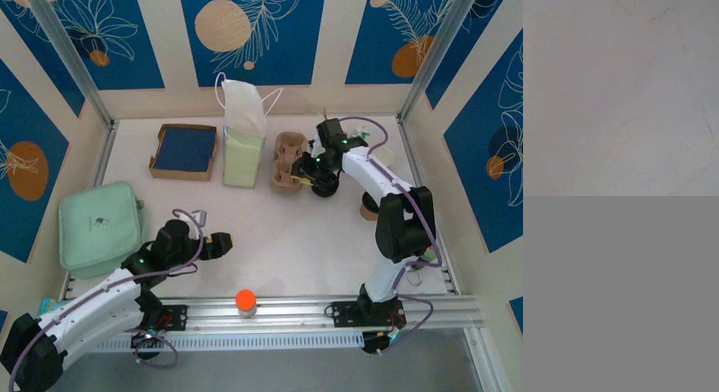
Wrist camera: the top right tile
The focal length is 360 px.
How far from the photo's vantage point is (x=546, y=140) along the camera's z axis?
201 millimetres

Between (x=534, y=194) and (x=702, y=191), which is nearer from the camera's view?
(x=534, y=194)

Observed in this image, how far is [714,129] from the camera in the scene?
1.059 feet

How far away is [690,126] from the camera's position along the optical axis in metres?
0.299

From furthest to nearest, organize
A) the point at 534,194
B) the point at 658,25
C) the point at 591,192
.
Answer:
1. the point at 658,25
2. the point at 591,192
3. the point at 534,194

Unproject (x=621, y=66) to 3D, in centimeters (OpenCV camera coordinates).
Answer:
(0.0, -2.2, 25.3)

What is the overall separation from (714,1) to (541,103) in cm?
23.4

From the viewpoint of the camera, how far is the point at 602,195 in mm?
224

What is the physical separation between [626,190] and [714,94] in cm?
14.0

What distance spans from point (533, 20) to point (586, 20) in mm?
41

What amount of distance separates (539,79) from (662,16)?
13.6cm

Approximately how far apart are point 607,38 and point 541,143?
89 millimetres

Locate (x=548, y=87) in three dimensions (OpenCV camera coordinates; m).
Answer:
(-0.042, -0.006, 0.208)

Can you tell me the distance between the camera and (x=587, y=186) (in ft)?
0.711

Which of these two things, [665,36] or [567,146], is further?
[665,36]

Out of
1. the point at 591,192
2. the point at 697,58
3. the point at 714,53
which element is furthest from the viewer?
the point at 714,53

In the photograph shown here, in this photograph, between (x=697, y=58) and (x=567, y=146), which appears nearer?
(x=567, y=146)

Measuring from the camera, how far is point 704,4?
34.7cm

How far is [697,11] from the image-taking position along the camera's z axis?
0.336 metres

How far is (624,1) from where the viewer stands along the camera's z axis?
0.266 m

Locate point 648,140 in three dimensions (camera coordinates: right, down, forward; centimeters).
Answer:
(2.0, 3.0, 26.1)

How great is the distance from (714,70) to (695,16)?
5.3cm

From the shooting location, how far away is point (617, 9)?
0.852ft
